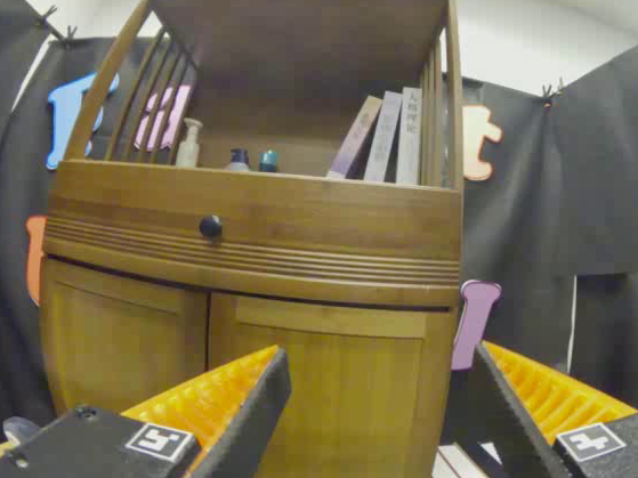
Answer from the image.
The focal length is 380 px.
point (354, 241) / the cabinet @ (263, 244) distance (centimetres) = 10.2
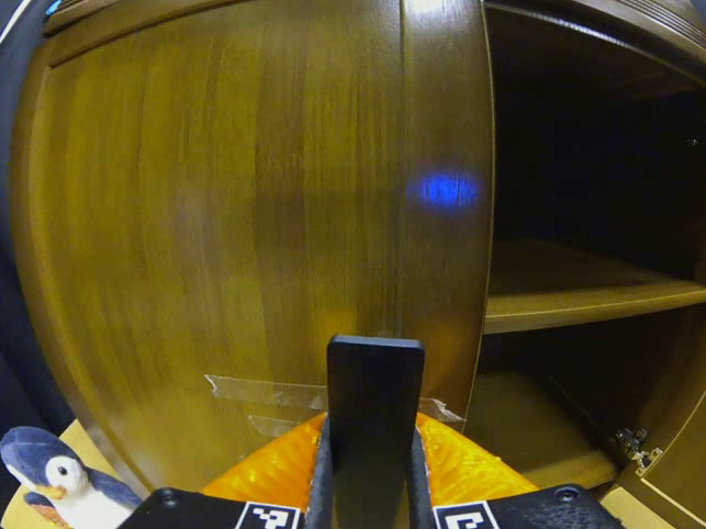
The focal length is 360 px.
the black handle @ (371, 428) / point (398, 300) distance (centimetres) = 5.5
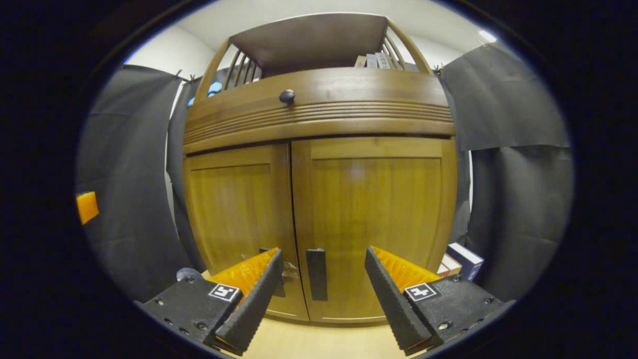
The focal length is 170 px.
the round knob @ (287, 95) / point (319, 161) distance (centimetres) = 13.1
